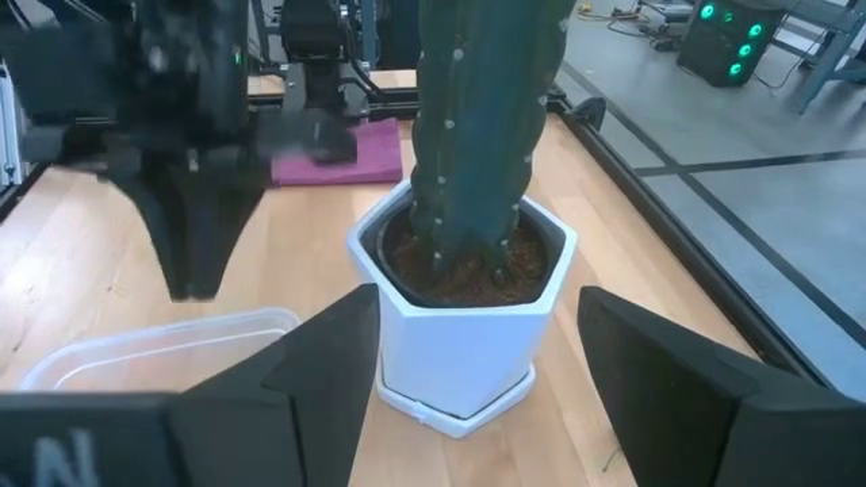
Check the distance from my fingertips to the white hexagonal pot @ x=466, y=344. 14.7 centimeters
